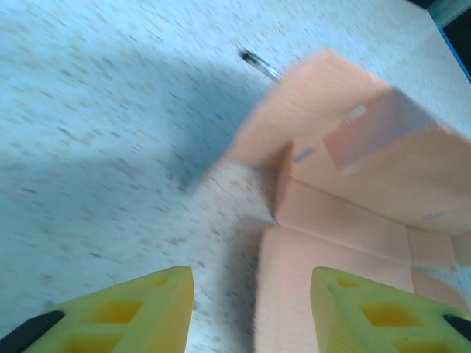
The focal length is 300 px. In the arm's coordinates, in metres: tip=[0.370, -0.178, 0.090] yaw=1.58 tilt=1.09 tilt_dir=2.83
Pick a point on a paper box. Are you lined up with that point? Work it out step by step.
Paper box: pixel (348, 195)
Where the gripper would land, going straight down: (170, 305)
Gap right in the picture ≈ 0.129 m
Gap up in the picture ≈ 0.088 m
Picture right, in the arm's axes = (cos(yaw), sin(yaw)) = (cos(1.58), sin(1.58)) = (-0.009, 1.000)
Picture up, in the arm's axes = (-sin(yaw), cos(yaw)) = (-1.000, -0.009)
Move = gap right × picture right + gap up × picture up = 0.129 × (-0.009, 1.000) + 0.088 × (-1.000, -0.009) = (-0.089, 0.128) m
New position = tip + move = (0.370, -0.178) + (-0.089, 0.128) = (0.281, -0.050) m
Length of the move = √((-0.089)² + 0.128²) = 0.156 m
Lined up (within 0.02 m)? 0.156 ≥ 0.02, so no
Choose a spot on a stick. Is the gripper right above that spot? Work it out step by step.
Stick: pixel (259, 63)
Where the gripper would land, going straight down: (170, 305)
Gap right in the picture ≈ 0.047 m
Gap up in the picture ≈ 0.195 m
Picture right, in the arm's axes = (cos(yaw), sin(yaw)) = (cos(1.58), sin(1.58)) = (-0.009, 1.000)
Picture up, in the arm's axes = (-sin(yaw), cos(yaw)) = (-1.000, -0.009)
Move = gap right × picture right + gap up × picture up = 0.047 × (-0.009, 1.000) + 0.195 × (-1.000, -0.009) = (-0.195, 0.045) m
New position = tip + move = (0.370, -0.178) + (-0.195, 0.045) = (0.175, -0.133) m
Length of the move = √((-0.195)² + 0.045²) = 0.200 m
Lined up (within 0.02 m)? 0.200 ≥ 0.02, so no
